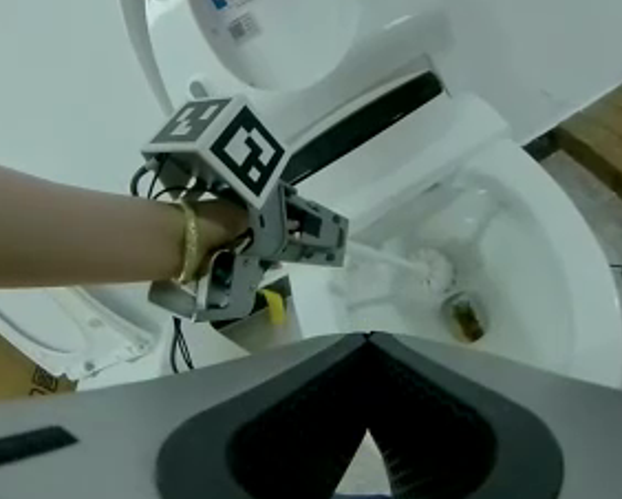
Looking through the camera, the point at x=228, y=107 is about 22.8 cm away.
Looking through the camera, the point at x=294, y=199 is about 29.3 cm away.
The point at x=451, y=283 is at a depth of 59.1 cm.
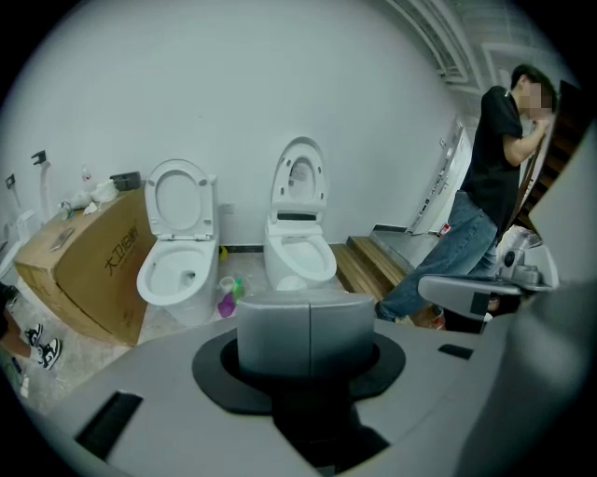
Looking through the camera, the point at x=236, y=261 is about 116.7 cm away.
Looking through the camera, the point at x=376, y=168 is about 115.2 cm away.
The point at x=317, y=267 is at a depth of 93.8 cm.
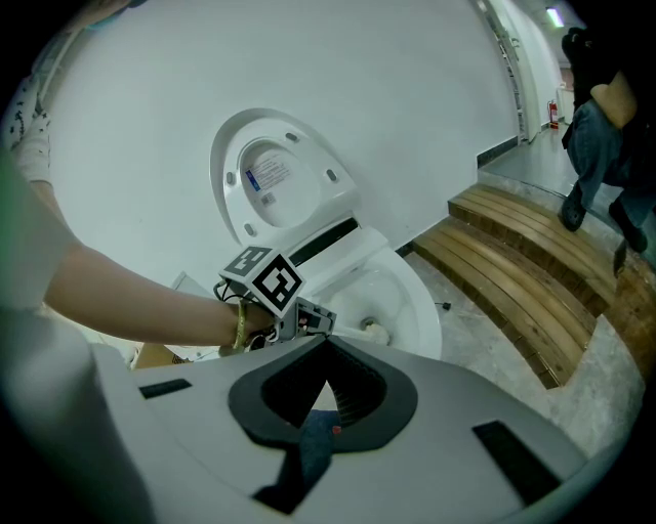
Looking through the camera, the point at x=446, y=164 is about 66.5 cm away.
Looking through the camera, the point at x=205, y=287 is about 72.6 cm away.
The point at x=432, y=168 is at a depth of 66.8 cm.
